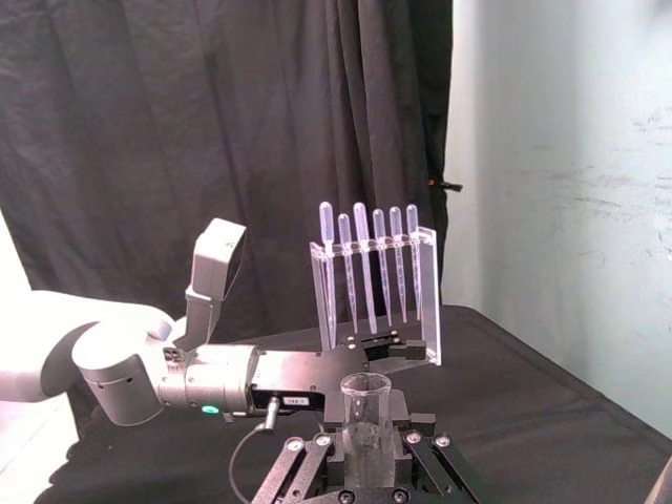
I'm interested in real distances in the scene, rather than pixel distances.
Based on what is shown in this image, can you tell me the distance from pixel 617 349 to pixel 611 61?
0.532 metres

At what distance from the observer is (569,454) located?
0.393 m

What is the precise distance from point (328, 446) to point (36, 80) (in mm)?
1425

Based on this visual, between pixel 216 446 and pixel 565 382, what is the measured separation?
0.422m

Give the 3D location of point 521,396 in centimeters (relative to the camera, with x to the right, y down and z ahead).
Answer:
(21.6, 16.4, 48.9)

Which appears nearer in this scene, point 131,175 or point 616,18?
point 616,18

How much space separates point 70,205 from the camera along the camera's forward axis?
122.2 centimetres

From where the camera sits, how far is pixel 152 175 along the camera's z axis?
1192 mm

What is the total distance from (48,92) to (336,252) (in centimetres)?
112.5

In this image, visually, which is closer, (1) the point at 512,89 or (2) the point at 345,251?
(2) the point at 345,251

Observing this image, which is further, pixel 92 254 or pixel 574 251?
pixel 92 254

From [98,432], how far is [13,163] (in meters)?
1.073

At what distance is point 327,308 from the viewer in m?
0.549

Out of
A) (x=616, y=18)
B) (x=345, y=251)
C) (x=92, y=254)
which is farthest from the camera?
(x=92, y=254)

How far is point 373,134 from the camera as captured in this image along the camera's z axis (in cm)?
87.8

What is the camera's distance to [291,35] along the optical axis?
1.087 meters

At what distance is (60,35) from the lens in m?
1.113

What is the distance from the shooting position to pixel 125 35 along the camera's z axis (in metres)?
1.102

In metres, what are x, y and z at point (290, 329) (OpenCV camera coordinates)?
(-0.155, 0.219, 1.288)

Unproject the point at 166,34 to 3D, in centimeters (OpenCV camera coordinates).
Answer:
(-46.4, -60.1, 109.6)

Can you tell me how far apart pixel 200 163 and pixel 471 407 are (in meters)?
0.996

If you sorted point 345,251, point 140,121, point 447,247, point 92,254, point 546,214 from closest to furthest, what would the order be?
1. point 345,251
2. point 546,214
3. point 140,121
4. point 92,254
5. point 447,247

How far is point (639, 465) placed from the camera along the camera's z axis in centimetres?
37.1
